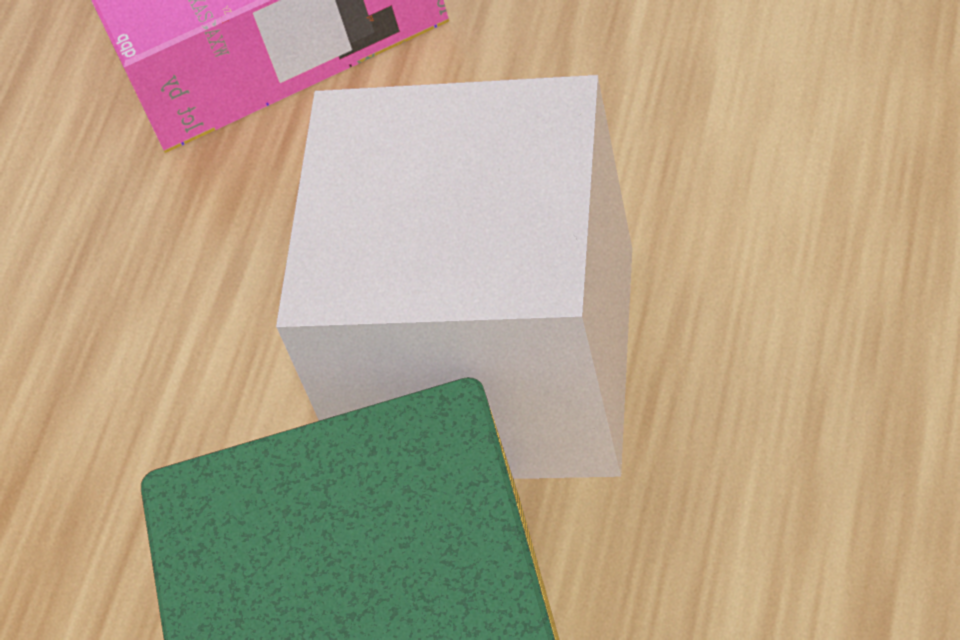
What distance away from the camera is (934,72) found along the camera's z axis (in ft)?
1.408

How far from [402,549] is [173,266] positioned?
0.386 feet

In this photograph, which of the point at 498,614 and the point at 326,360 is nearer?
the point at 498,614

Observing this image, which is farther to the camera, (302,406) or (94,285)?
(94,285)

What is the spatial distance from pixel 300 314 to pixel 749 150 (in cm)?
11.5

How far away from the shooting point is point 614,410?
382 millimetres

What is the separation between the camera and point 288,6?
43.7 cm

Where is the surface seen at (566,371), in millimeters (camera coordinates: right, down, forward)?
(15, 9, 360)

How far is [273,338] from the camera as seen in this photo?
0.421 m

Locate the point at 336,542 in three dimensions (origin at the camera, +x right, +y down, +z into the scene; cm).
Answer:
(-2.4, 3.7, 34.5)

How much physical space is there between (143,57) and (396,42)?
0.191 feet

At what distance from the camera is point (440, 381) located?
36.6 centimetres

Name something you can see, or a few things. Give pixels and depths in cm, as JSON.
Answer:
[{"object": "cube", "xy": [467, 261], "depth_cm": 35.6}]

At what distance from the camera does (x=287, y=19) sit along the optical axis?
44.0 cm

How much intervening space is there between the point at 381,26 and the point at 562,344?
0.126 m

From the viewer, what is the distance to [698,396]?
0.395m

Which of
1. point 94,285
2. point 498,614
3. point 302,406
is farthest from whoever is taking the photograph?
point 94,285

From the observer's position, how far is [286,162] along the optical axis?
1.466 feet
